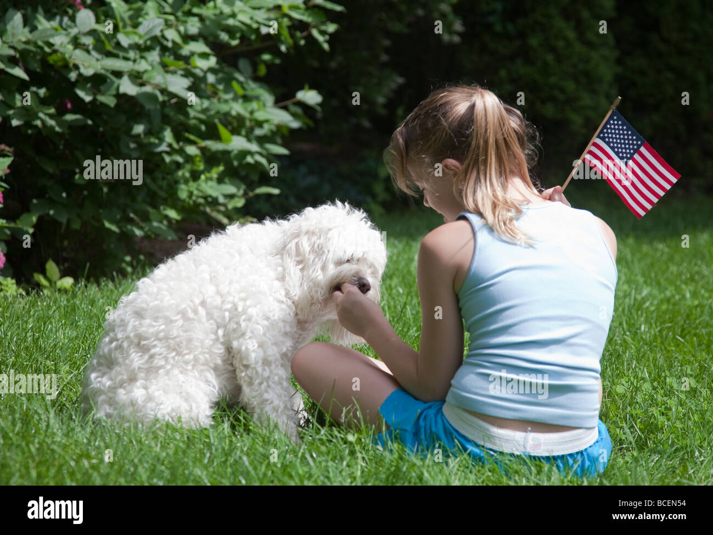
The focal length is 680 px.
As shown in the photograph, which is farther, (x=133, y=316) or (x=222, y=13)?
(x=222, y=13)

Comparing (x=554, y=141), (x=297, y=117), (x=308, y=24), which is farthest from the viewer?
(x=554, y=141)

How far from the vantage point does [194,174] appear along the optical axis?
4.98m

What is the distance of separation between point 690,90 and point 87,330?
10872mm

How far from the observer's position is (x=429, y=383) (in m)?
2.20

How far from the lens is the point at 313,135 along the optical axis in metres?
9.98

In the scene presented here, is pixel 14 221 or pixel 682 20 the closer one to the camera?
pixel 14 221

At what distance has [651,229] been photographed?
308 inches

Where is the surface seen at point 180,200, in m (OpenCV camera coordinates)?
(-1.28, -0.49, 4.91)

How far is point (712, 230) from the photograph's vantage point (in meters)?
7.68

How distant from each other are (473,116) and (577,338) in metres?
0.76

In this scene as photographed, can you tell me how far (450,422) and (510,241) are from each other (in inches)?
23.6

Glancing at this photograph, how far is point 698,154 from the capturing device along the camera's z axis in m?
11.7

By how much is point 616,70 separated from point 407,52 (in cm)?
336

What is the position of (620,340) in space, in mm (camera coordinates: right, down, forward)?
(1442, 397, 3703)

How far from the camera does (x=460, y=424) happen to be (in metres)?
2.10

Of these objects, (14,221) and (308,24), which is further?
(308,24)

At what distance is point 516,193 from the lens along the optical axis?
2201 mm

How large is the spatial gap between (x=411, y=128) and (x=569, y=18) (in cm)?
911

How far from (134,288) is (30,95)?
1.23 metres

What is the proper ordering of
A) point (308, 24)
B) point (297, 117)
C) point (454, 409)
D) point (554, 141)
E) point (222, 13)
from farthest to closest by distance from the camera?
point (554, 141)
point (308, 24)
point (297, 117)
point (222, 13)
point (454, 409)

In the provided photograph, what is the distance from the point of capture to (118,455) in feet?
7.07

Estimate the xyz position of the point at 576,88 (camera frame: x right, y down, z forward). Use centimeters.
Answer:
(327, -265, 1007)
